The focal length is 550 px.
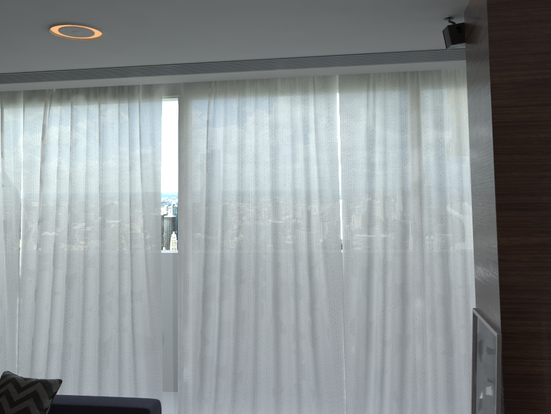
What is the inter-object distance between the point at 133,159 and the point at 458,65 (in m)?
2.35

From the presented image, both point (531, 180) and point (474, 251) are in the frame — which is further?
point (474, 251)

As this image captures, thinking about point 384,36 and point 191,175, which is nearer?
point 384,36

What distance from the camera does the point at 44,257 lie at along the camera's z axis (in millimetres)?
4186

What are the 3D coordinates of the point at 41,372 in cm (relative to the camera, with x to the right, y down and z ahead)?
(-172, 120, 422)

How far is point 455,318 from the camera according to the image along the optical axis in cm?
367

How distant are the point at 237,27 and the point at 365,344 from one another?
7.20ft

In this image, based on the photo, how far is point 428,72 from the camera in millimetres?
3685

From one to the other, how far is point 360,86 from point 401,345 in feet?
5.72

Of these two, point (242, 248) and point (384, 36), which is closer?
point (384, 36)

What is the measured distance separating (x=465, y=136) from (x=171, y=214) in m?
2.16

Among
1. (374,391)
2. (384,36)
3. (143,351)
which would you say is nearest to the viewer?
(384,36)

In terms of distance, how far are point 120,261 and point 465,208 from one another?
245cm

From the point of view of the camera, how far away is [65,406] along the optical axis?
347 cm

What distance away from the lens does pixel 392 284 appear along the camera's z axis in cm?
375

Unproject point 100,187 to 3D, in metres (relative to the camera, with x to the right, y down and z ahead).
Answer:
(-1.28, -0.15, 4.08)

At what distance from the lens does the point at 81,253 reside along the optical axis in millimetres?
4180

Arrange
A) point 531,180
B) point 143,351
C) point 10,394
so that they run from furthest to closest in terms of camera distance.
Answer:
point 143,351
point 10,394
point 531,180

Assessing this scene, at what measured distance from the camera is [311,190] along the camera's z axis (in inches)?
149

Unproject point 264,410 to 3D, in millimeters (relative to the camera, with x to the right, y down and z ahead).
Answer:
(-71, 1376, 3897)

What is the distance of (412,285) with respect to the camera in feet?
12.2

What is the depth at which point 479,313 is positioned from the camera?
2.36 meters

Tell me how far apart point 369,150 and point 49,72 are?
84.1 inches
